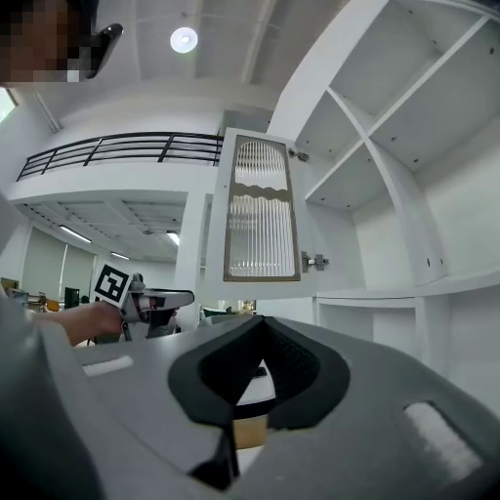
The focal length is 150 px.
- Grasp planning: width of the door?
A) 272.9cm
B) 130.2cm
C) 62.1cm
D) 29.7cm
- D)
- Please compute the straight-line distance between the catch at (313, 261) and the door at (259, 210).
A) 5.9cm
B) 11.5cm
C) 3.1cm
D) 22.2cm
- D)
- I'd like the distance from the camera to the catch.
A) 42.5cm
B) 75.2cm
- A)
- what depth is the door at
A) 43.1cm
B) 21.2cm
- A)
